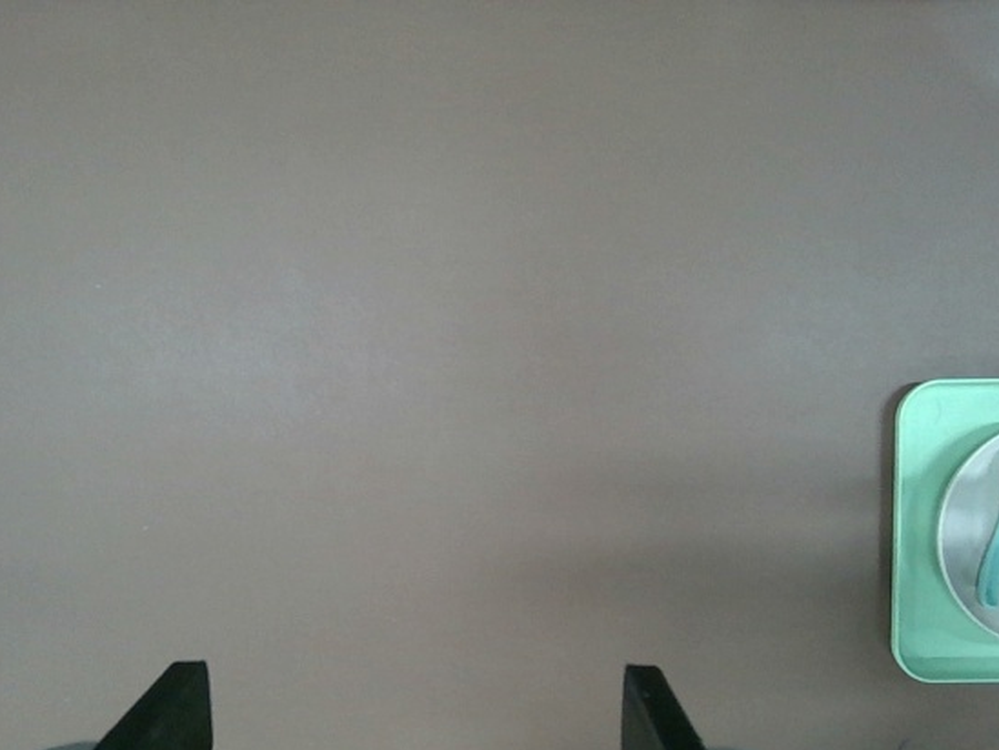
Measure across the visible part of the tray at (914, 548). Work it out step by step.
Physical size ≈ 26.5 cm
Opposite edges: (963, 379), (963, 681)
Apparent size = 681 − 379 = 302 px
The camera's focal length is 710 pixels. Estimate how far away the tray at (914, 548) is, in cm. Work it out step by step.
Depth = focal length × physical size / apparent size = 710 × 26.5 / 302 = 62.3 cm
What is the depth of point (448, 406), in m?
0.614
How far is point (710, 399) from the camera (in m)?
0.611
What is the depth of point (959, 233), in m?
0.602
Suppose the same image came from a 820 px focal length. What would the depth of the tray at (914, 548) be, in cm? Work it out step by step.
Depth = focal length × physical size / apparent size = 820 × 26.5 / 302 = 72.0 cm
